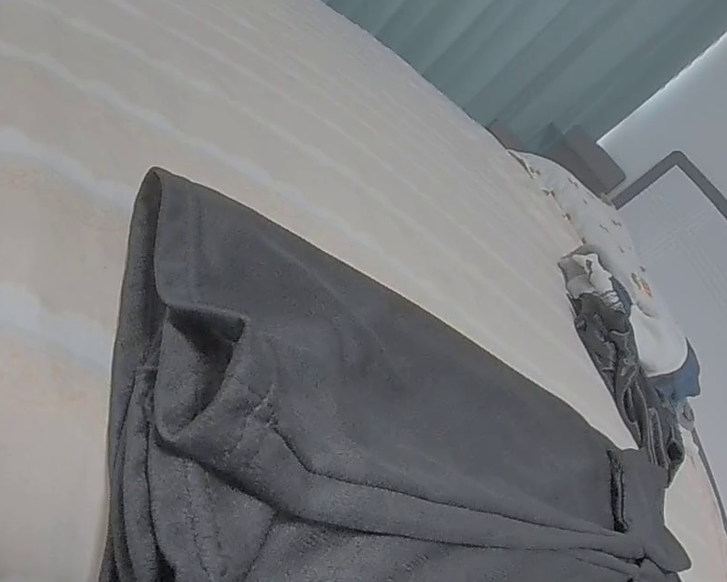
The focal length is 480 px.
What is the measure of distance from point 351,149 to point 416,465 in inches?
11.34

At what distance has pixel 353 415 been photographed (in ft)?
0.568

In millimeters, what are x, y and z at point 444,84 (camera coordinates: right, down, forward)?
(306, -712, 1724)

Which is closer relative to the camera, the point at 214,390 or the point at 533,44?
the point at 214,390

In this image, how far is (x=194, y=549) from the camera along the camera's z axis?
8.9 centimetres

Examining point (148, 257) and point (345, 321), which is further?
point (345, 321)

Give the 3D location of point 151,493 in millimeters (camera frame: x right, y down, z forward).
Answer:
(-46, 45, 93)

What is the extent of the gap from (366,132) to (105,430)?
1.388 feet

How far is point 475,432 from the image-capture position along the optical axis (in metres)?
0.246

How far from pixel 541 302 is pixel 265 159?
0.401 metres

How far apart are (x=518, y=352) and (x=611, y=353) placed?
1.000ft

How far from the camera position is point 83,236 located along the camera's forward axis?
140mm

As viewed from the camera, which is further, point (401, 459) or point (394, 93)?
point (394, 93)

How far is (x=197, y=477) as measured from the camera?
106 mm

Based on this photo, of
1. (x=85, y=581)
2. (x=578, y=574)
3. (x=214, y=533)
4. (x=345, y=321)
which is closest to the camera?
(x=85, y=581)

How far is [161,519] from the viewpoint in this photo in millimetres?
89

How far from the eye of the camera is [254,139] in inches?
11.28

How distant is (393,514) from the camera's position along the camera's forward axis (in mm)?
156

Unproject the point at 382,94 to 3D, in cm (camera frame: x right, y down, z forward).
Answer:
(3.8, -27.4, 69.3)

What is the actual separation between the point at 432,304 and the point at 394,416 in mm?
132

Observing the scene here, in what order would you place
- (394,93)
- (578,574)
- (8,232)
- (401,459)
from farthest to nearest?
(394,93), (578,574), (401,459), (8,232)

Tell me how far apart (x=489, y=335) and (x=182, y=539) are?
30.6 cm

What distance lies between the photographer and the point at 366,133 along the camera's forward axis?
476mm
